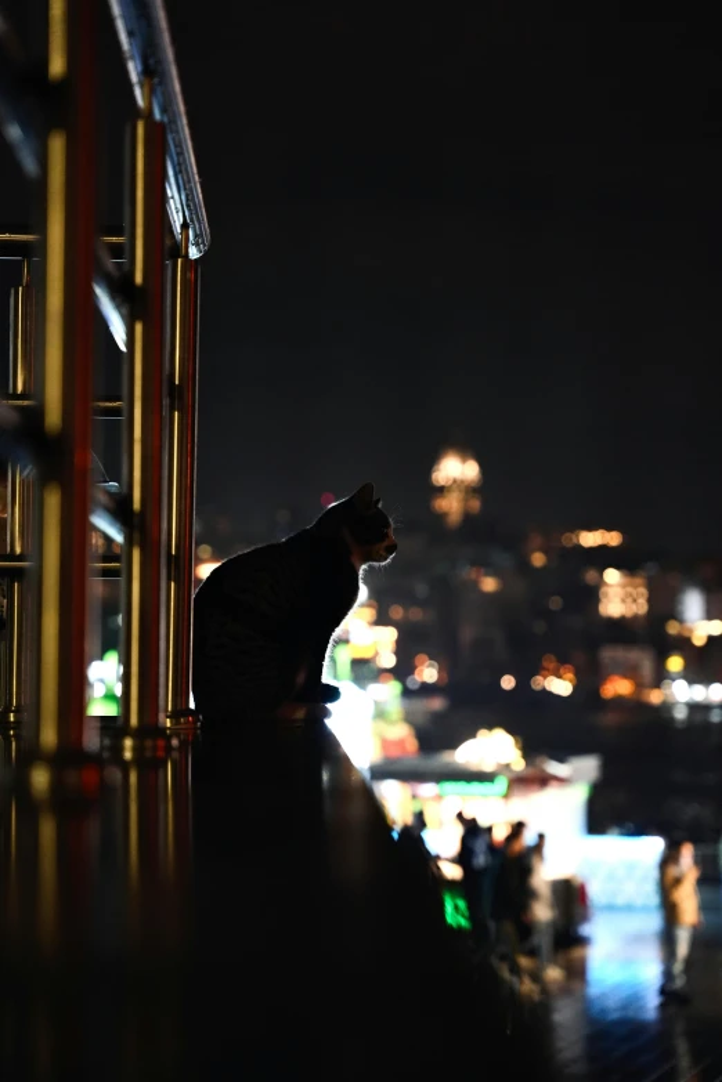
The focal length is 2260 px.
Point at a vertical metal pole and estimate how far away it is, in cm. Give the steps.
Pixel: (144, 430)
Edges: (139, 728), (150, 87)
Span in the image = sqrt((150 - 139)**2 + (728 - 87)**2) = 641 px
Actual span ~ 95.0 cm
Depth = focal length * actual span / span in the image = 2260 * 95.0 / 641 = 334.9 cm
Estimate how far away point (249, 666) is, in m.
4.527
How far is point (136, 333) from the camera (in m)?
3.295
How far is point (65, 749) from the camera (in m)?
2.676
